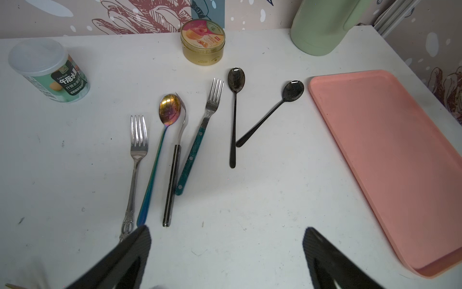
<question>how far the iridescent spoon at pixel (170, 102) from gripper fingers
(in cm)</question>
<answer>25cm</answer>
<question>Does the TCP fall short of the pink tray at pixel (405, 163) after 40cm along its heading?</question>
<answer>no</answer>
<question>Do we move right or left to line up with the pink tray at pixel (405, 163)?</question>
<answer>right</answer>
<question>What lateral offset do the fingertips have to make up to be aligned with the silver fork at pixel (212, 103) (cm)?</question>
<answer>3cm left</answer>
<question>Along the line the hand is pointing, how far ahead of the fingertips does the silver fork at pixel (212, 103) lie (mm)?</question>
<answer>263mm</answer>
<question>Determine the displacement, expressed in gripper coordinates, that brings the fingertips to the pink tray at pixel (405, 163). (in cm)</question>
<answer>37cm right, 10cm down, 22cm forward</answer>
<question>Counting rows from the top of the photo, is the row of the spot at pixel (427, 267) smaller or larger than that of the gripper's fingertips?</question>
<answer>larger</answer>
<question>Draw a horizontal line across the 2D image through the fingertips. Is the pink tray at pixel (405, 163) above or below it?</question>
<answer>above</answer>
